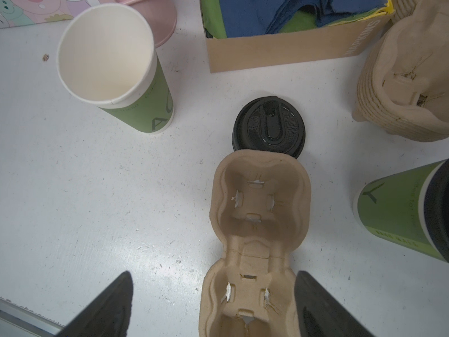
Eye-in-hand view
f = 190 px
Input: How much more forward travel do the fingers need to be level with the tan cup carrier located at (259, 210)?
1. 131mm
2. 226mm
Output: 1
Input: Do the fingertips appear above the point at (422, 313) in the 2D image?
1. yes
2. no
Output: 1
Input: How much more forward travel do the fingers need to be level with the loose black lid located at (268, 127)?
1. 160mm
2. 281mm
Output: 1
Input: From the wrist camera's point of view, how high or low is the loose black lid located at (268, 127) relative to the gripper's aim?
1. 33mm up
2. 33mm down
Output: 1
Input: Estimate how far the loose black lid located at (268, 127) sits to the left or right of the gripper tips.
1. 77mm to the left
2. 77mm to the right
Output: 2
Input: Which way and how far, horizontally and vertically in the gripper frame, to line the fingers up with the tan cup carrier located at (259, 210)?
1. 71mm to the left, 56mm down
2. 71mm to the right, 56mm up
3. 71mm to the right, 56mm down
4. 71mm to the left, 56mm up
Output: 3
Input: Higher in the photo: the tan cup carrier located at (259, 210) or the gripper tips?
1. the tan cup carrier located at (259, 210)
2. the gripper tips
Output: 1
